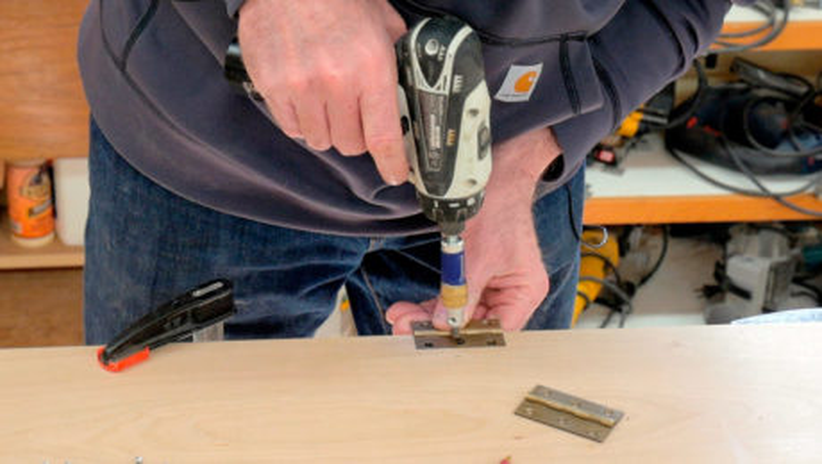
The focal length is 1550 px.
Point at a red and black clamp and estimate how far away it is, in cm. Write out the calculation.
Position in the image: (170, 323)
Endpoints: (100, 363), (233, 291)
Size in pixels = √((233 − 100)² + (363 − 291)²) = 151 px
Physical size ≈ 11.2 cm
Depth = focal length × physical size / size in pixels = 1550 × 11.2 / 151 = 115.0 cm
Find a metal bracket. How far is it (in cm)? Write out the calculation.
Position in the image: (569, 413)
Endpoints: (522, 402), (615, 425)
Size in pixels = √((615 − 522)² + (425 − 402)²) = 96 px
Physical size ≈ 6.8 cm
Depth = focal length × physical size / size in pixels = 1550 × 6.8 / 96 = 109.8 cm
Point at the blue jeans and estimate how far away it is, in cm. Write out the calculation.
Position in the image: (274, 259)
Endpoints: (88, 252), (574, 273)
Size in pixels = √((574 − 88)² + (273 − 252)²) = 486 px
Physical size ≈ 40.9 cm
Depth = focal length × physical size / size in pixels = 1550 × 40.9 / 486 = 130.4 cm
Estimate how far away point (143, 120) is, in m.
1.224
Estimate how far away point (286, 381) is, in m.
1.123
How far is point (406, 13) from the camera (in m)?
1.117
